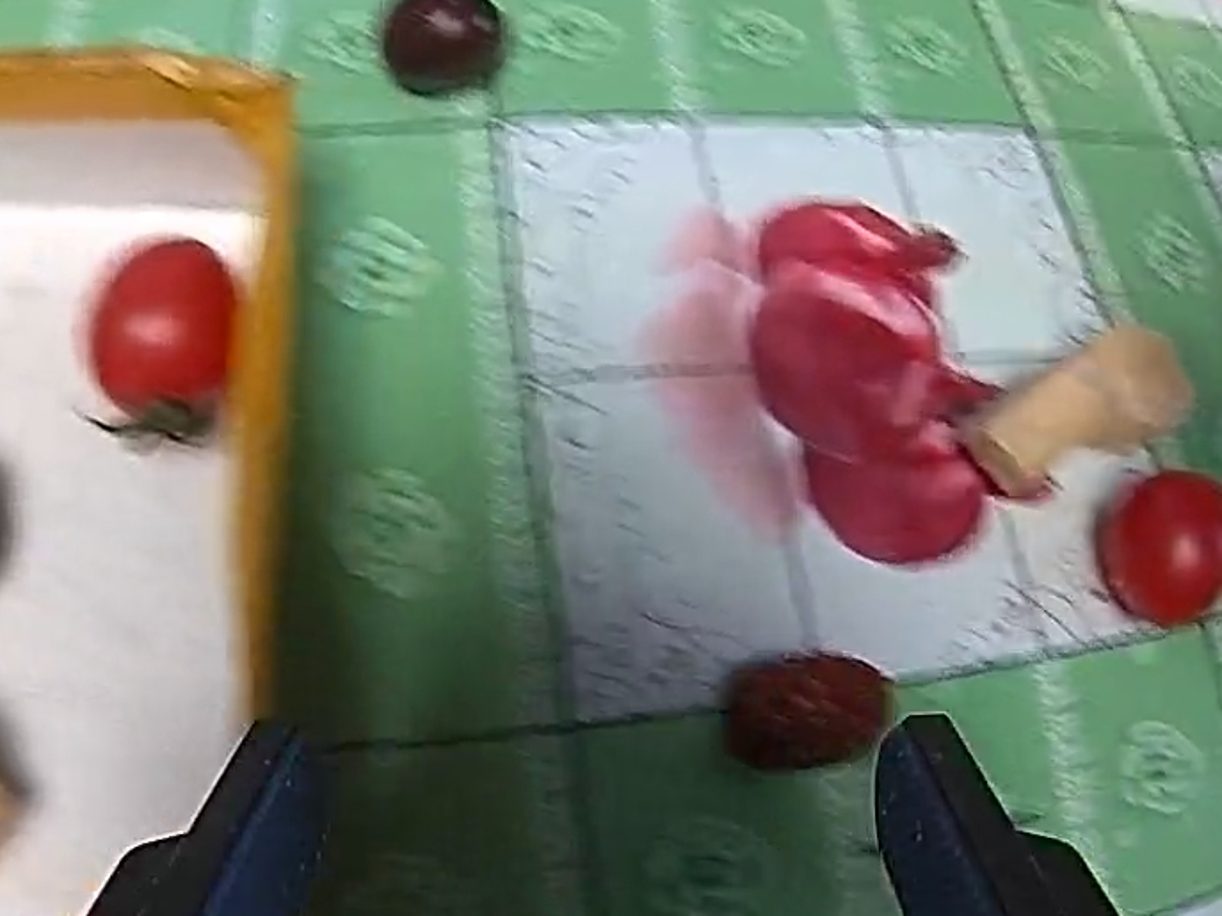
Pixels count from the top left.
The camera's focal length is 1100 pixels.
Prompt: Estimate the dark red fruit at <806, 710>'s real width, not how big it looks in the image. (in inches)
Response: Around 0.8 inches, I'd say.

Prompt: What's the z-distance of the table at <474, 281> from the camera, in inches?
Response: 8.8 inches, roughly.

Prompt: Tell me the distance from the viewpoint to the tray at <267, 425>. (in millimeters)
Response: It's 158 millimeters away.

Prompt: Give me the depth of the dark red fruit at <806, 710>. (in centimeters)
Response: Approximately 17.7 centimeters.

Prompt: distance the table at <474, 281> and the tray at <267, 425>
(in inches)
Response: Around 3.0 inches.

